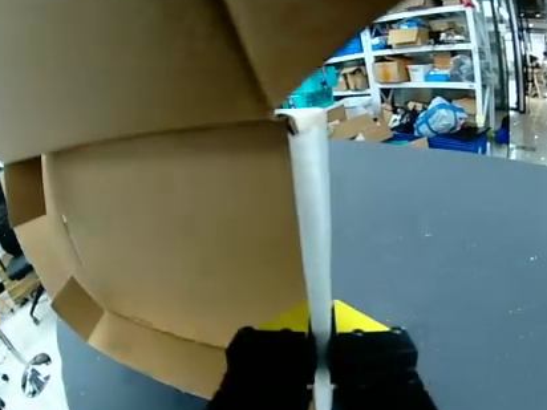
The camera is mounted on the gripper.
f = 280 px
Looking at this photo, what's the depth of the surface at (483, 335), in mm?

144 millimetres.

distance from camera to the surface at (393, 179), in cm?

41.1 centimetres.

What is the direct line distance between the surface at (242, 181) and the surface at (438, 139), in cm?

233.0 centimetres.

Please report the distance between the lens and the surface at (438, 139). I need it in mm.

1935 millimetres.

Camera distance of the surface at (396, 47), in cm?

214.8 centimetres.

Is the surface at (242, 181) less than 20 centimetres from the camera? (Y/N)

Y.

